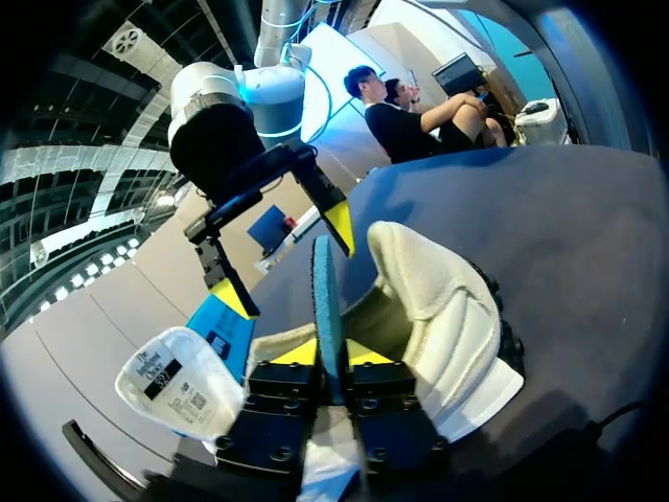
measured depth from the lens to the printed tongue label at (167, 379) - 9.5 cm.
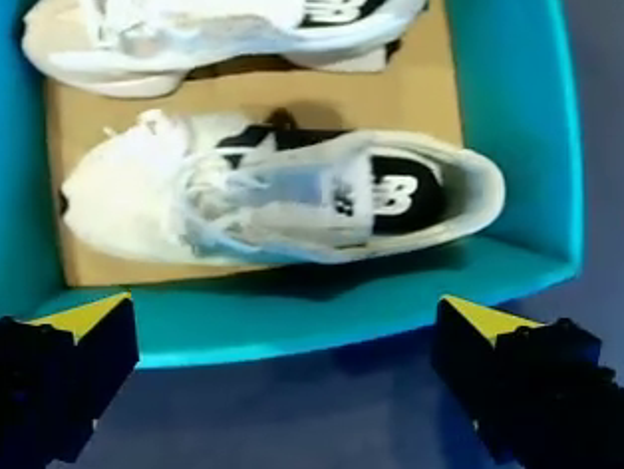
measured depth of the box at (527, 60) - 24.0 cm.
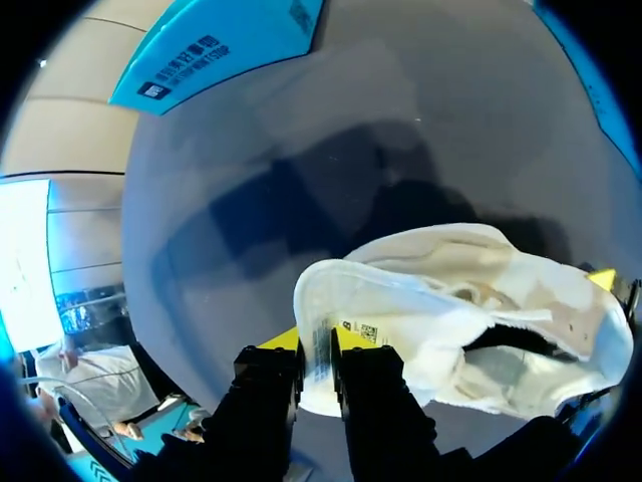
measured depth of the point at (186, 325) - 29.0 cm.
